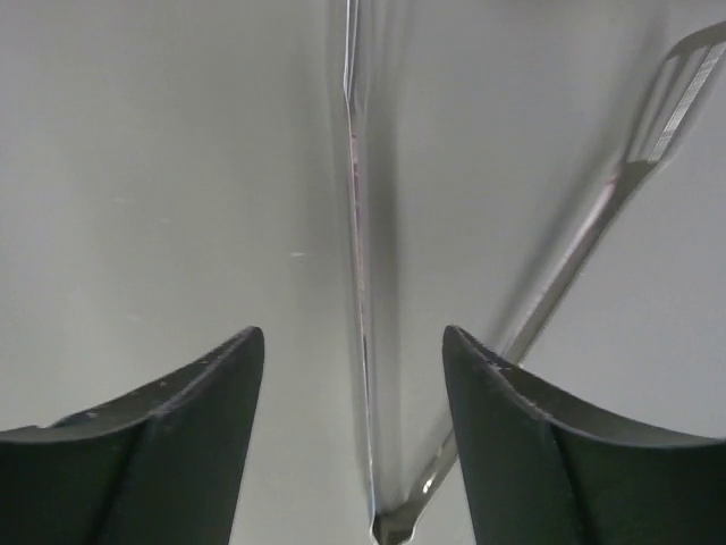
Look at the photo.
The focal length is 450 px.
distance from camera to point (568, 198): 0.205 m
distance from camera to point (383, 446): 0.238 m
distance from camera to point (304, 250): 0.215 m
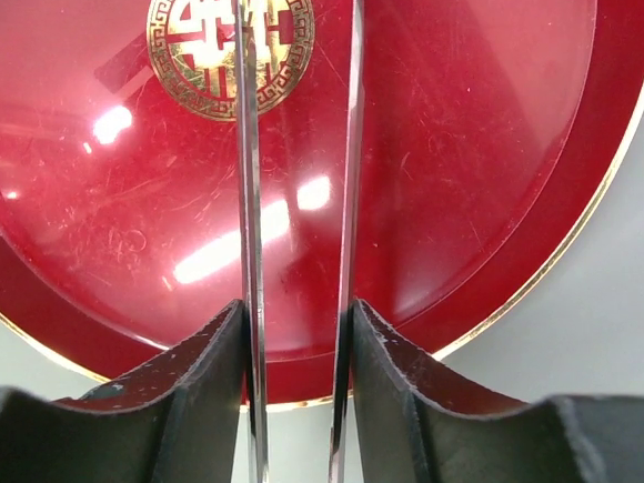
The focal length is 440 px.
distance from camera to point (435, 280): 0.180 m
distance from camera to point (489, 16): 0.168 m
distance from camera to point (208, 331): 0.109 m
